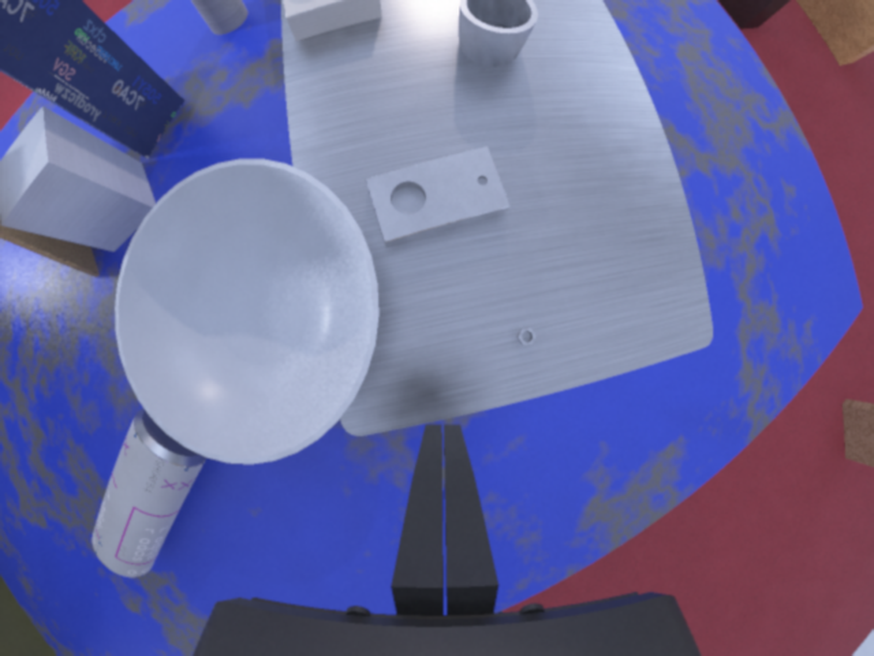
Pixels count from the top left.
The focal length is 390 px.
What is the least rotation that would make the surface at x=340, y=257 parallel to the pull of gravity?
~39°

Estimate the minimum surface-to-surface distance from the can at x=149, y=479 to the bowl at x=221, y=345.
~0.5 inches

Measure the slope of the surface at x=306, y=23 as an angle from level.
~90°

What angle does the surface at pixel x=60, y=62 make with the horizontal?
~90°

